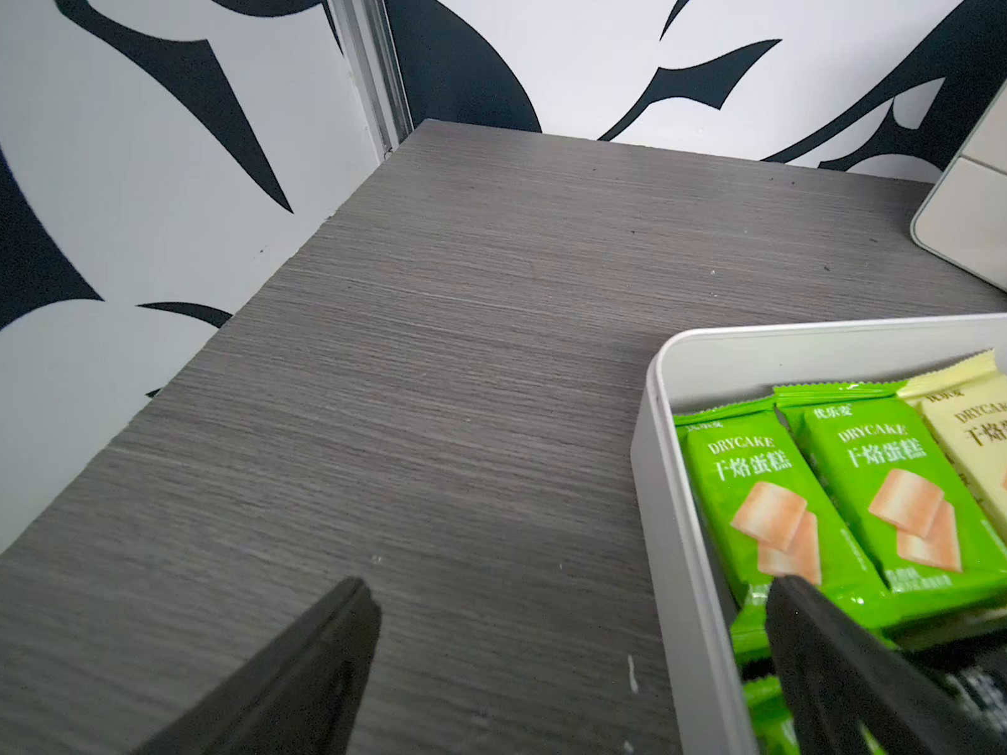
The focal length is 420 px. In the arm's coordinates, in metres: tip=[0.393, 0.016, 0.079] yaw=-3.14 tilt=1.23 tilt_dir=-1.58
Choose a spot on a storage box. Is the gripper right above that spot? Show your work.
Storage box: at (818, 347)
Spot straight below the gripper: (551, 668)
Error right in the image ≈ 0.105 m
Error up in the image ≈ 0.093 m
Image right, in the arm's axes = (cos(yaw), sin(yaw)) = (cos(-3.14), sin(-3.14)) = (-1.000, -0.002)
Image up, in the arm's axes = (-sin(yaw), cos(yaw)) = (0.002, -1.000)
Move = error right × image right + error up × image up = 0.105 × (-1.000, -0.002) + 0.093 × (0.002, -1.000) = (-0.105, -0.093) m
Goal = tip + move = (0.393, 0.016) + (-0.105, -0.093) = (0.288, -0.077) m
Distance to move = √((-0.105)² + (-0.093)²) = 0.140 m
Lined up (within 0.02 m)? 0.140 ≥ 0.02, so no
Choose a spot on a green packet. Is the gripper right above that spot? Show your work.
Green packet: at (894, 486)
Spot straight below the gripper: (551, 668)
Error right in the image ≈ 0.121 m
Error up in the image ≈ 0.046 m
Image right, in the arm's axes = (cos(yaw), sin(yaw)) = (cos(-3.14), sin(-3.14)) = (-1.000, -0.002)
Image up, in the arm's axes = (-sin(yaw), cos(yaw)) = (0.002, -1.000)
Move = error right × image right + error up × image up = 0.121 × (-1.000, -0.002) + 0.046 × (0.002, -1.000) = (-0.121, -0.046) m
Goal = tip + move = (0.393, 0.016) + (-0.121, -0.046) = (0.272, -0.030) m
Distance to move = √((-0.121)² + (-0.046)²) = 0.129 m
Lined up (within 0.02 m)? 0.129 ≥ 0.02, so no
